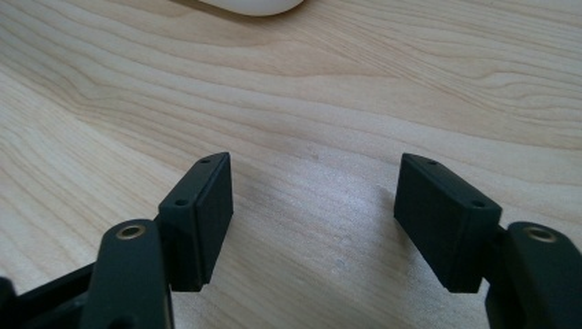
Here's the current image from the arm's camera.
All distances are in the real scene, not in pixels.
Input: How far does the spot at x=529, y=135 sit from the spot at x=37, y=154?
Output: about 20.0cm
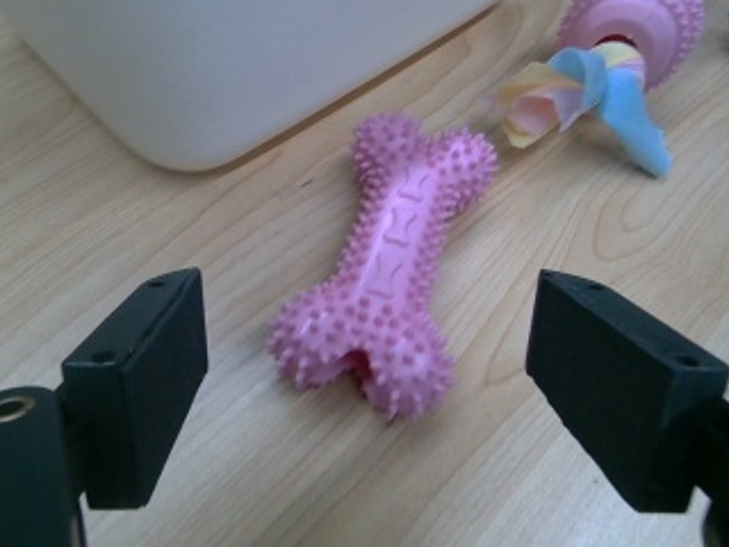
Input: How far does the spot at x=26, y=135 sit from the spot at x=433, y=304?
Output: about 19.2cm
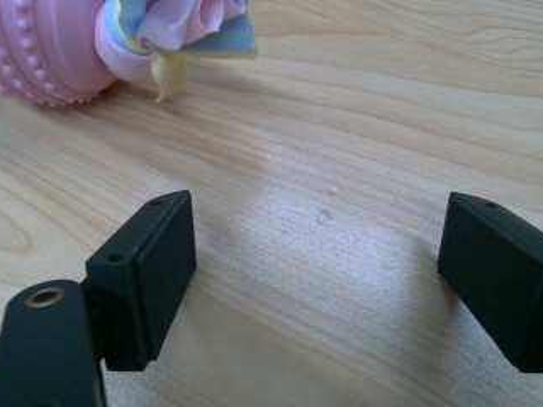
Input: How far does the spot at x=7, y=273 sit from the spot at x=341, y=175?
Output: about 10.1cm
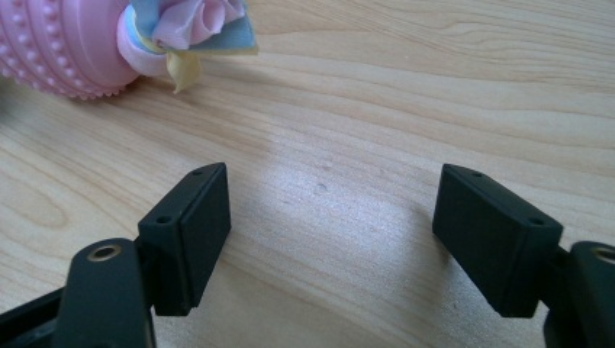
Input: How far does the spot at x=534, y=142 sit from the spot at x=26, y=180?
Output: about 18.8cm
